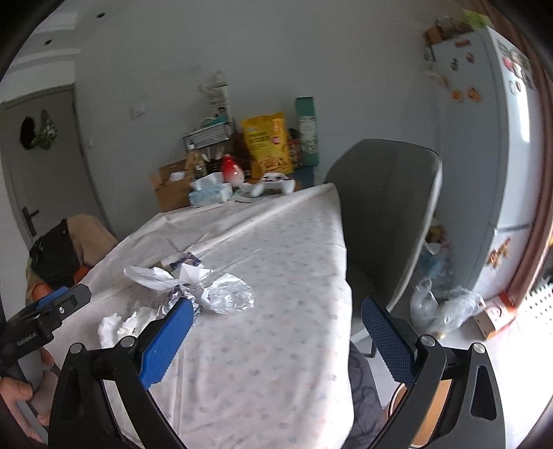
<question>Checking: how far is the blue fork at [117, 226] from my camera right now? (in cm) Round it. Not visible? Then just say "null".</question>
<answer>null</answer>
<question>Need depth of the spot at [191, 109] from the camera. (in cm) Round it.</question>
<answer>99</answer>
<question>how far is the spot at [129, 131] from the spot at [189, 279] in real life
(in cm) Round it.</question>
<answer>140</answer>
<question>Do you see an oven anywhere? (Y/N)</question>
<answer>N</answer>
